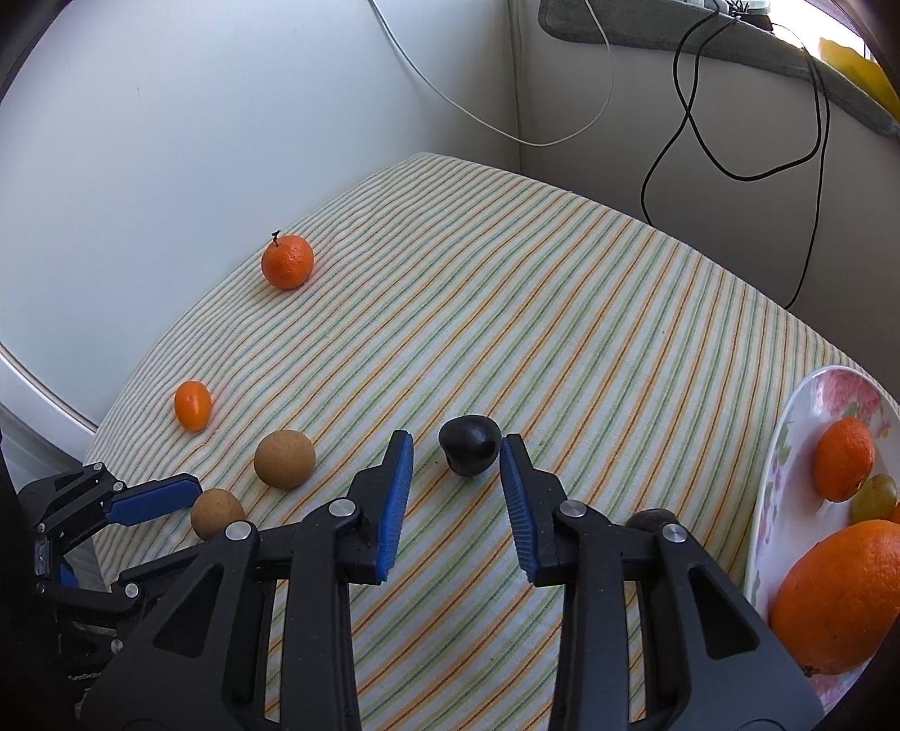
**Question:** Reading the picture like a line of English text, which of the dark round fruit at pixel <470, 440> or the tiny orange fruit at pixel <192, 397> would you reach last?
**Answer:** the dark round fruit

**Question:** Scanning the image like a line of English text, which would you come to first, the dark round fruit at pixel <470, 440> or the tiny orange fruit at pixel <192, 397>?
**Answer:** the tiny orange fruit

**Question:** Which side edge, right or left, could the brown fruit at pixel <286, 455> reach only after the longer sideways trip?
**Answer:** right

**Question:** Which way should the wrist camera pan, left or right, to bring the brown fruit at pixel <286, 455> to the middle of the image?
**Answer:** left

